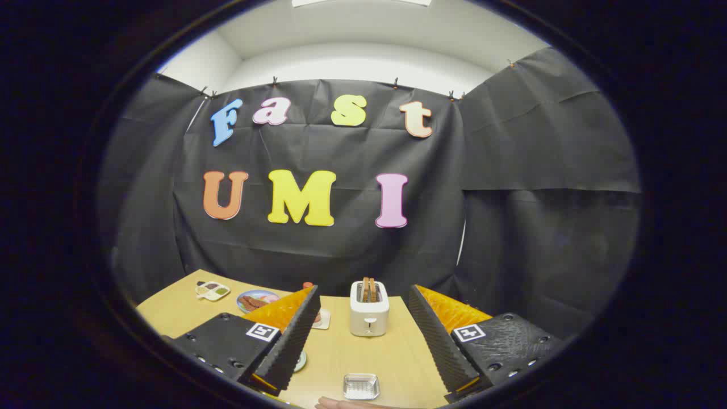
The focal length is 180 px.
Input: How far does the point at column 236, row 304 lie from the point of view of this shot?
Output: 50.9 cm
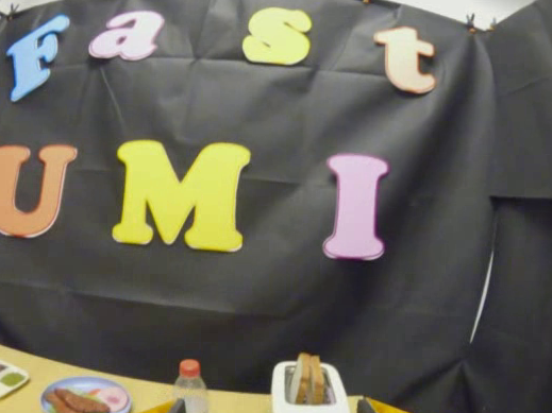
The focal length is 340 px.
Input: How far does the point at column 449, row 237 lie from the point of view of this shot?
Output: 86.2 cm
